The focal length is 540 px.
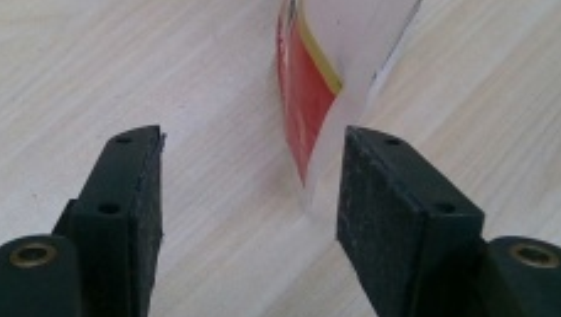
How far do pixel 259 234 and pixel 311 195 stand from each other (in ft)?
0.067

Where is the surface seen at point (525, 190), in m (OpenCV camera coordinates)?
(0.080, 0.011, 0.187)

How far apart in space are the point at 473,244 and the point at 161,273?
100 mm

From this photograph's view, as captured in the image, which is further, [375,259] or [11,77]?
[11,77]

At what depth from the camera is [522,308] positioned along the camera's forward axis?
0.067 m

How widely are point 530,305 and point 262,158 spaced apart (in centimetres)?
11.8

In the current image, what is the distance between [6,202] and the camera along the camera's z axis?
159 millimetres

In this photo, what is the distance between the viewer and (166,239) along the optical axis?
0.161 metres

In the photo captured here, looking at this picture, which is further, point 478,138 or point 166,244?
point 478,138

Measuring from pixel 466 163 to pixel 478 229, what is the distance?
0.112m

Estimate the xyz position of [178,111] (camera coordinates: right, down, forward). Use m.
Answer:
(-0.036, -0.016, 0.183)

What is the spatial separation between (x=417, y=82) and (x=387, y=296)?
0.125m

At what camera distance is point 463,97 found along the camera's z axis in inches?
7.97

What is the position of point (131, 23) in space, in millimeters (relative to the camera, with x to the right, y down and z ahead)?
(-56, -51, 198)

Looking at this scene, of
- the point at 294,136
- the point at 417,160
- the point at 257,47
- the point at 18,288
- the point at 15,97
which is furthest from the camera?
the point at 257,47

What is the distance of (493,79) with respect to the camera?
0.208m

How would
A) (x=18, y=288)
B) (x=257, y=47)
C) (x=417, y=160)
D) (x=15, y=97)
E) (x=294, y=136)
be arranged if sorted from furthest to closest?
1. (x=257, y=47)
2. (x=15, y=97)
3. (x=294, y=136)
4. (x=417, y=160)
5. (x=18, y=288)

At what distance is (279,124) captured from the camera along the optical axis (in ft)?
0.611

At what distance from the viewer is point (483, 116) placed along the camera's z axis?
20.0 centimetres

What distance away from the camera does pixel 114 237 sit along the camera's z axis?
76 mm

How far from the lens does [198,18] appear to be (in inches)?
8.00

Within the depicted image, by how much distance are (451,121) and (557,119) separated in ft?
0.128

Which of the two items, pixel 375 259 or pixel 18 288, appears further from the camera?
pixel 375 259
